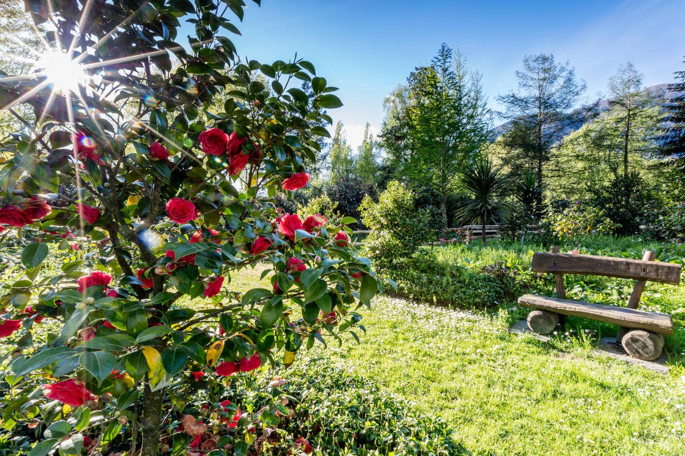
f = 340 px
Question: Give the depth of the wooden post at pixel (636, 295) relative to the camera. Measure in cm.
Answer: About 332.0 cm

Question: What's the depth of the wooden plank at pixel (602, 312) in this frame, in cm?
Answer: About 311.3 cm

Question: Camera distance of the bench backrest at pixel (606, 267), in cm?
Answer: About 337.6 cm

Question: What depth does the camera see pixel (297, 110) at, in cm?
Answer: About 137.4 cm

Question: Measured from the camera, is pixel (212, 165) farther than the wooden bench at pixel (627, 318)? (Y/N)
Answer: N

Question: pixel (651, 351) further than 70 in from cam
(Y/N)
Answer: Y

